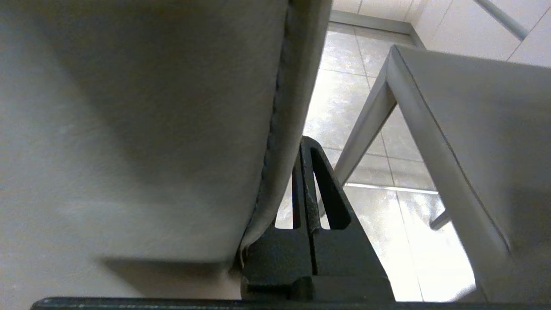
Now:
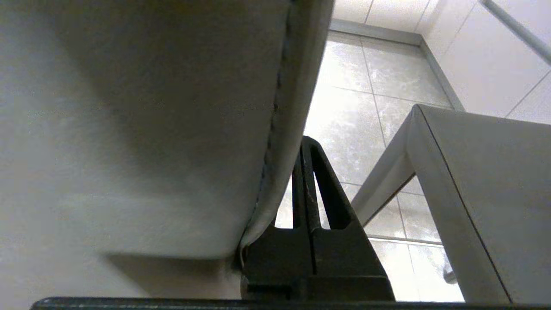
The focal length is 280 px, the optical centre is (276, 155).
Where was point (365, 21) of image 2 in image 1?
[358, 11]
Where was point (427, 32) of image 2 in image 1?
[416, 20]
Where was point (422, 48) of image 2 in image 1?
[412, 36]
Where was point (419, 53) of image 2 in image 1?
[410, 41]
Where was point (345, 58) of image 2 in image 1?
[339, 45]
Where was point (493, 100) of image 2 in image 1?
hidden
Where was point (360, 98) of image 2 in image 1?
[354, 79]
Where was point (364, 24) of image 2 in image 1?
[357, 14]
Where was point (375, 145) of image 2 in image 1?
hidden
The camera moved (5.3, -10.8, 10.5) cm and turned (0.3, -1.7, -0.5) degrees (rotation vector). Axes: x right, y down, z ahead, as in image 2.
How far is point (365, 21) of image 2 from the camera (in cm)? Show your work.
Same point in image 1: (358, 11)
Lens distortion: small
Corrected for the turn = (358, 11) rotated by (-0.3, 1.7, 0.5) degrees = (368, 12)
Disparity in y = 12 − 21 = -9 px, too small to triangulate
Estimated depth ≈ 167.8 cm
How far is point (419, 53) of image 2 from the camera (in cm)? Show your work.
Same point in image 1: (410, 41)
Lens distortion: small
Corrected for the turn = (410, 41) rotated by (-0.3, 1.7, 0.5) degrees = (421, 42)
Disparity in y = 42 − 53 = -11 px
Pixels from centre = 42 − 155 = -113 px
Depth = (focal length × move down − pixels from centre × move ahead) ÷ disparity = (280 × (-10.8) − (-113) × 10.5) ÷ (-11) = (-3024 − (-1186.5)) ÷ (-11) = -1837.5 ÷ (-11) = 167.0 cm
